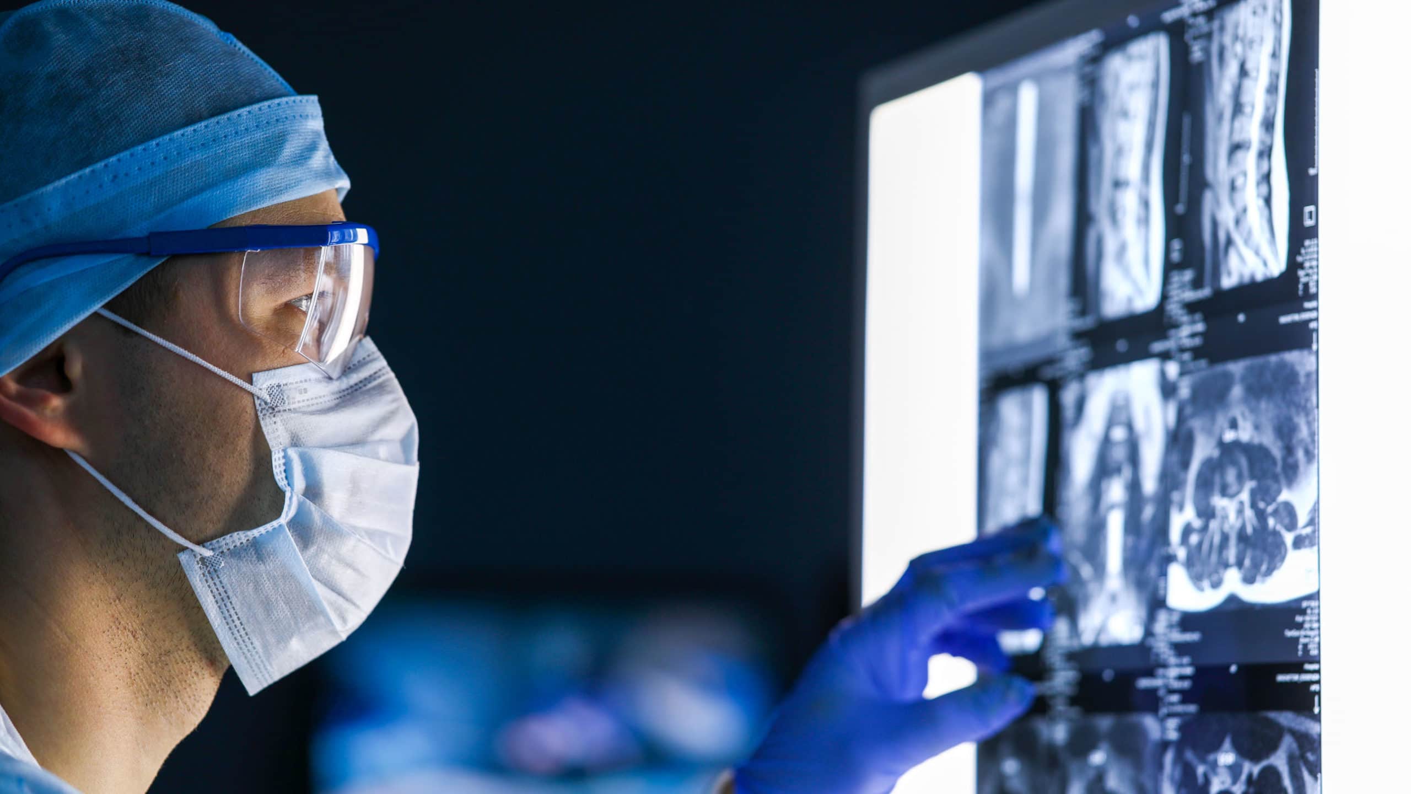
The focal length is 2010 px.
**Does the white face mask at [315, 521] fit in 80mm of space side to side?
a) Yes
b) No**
b) No

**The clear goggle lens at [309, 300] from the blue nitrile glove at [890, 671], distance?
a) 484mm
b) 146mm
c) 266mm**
c) 266mm

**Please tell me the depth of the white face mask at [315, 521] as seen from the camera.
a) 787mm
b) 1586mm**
a) 787mm

